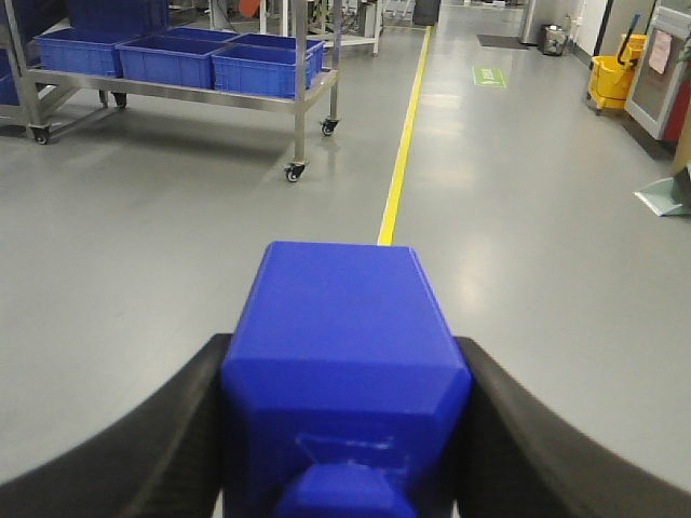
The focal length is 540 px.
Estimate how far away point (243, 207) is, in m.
2.333
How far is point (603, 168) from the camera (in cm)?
297.0
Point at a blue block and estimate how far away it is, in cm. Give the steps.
Pixel: (343, 369)
Endpoints: (221, 381), (469, 374)
Apparent size = sqrt((469 - 221)^2 + (381 - 374)^2) = 248 px
Physical size ≈ 4.6 cm
Depth = focal length * physical size / apparent size = 540 * 4.6 / 248 = 10.0 cm
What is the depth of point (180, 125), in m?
3.178
